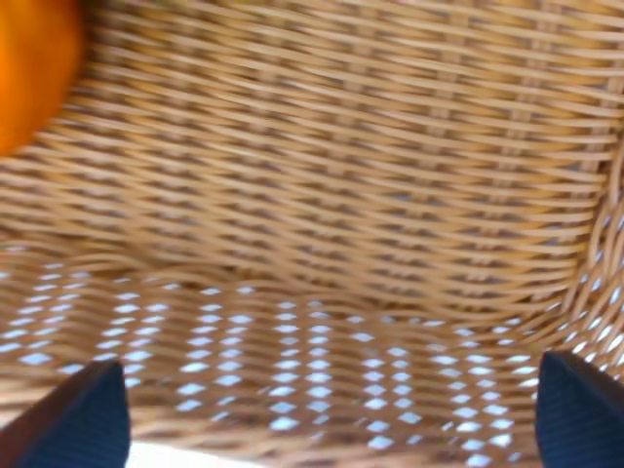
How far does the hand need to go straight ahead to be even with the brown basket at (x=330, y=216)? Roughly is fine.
Approx. 4 inches.
